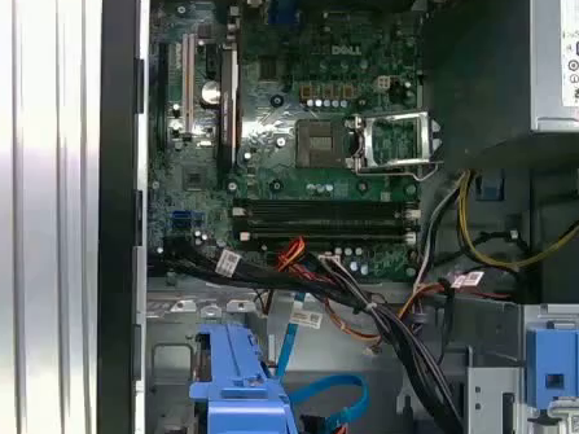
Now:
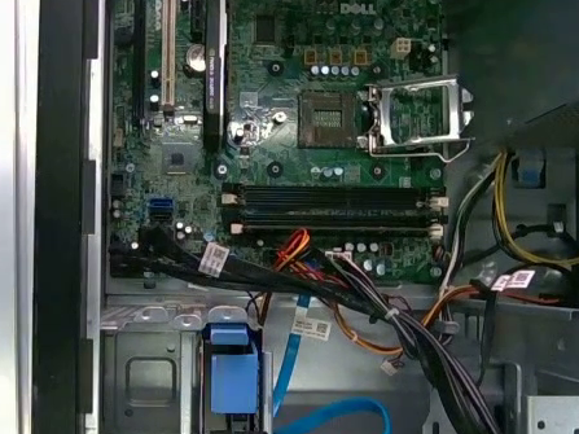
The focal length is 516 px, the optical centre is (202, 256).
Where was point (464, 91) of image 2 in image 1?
[433, 122]
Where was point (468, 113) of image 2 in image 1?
[436, 140]
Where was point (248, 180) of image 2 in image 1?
[254, 195]
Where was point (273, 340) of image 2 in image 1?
[275, 328]
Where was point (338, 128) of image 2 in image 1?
[329, 152]
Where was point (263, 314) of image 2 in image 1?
[267, 307]
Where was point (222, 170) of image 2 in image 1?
[232, 187]
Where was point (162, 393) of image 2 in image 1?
[181, 373]
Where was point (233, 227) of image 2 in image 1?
[242, 235]
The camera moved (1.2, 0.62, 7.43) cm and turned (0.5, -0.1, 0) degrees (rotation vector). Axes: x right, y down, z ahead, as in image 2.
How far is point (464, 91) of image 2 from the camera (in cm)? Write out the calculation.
Match in image 1: (433, 122)
Lens distortion: small
With the camera's turn undone = (433, 122) rotated by (-0.5, 0.1, 0) degrees = (434, 127)
Parallax in y = 127 - 91 = 36 px
Pixels from centre = 127 - 256 = -129 px
Depth = (focal length * move down - pixels from centre * move ahead) / parallax = (516 * 0.62 - (-129) * 7.43) / 36 = (319.92 - (-958.47)) / 36 = 1278.39 / 36 = 35.5 cm
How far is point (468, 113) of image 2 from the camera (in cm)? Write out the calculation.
Match in image 1: (436, 140)
Lens distortion: small
With the camera's turn undone = (436, 140) rotated by (-0.5, 0.1, 0) degrees = (437, 145)
Parallax in y = 145 - 113 = 32 px
Pixels from centre = 145 - 256 = -111 px
Depth = (focal length * move down - pixels from centre * move ahead) / parallax = (516 * 0.62 - (-111) * 7.43) / 32 = (319.92 - (-824.73)) / 32 = 1144.65 / 32 = 35.8 cm
